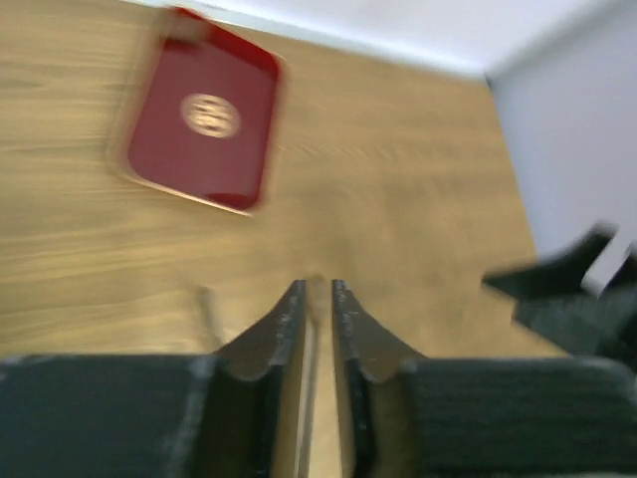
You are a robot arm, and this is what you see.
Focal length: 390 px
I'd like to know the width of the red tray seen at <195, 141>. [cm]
15.7 centimeters
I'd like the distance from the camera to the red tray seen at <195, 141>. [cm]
45.4 centimeters
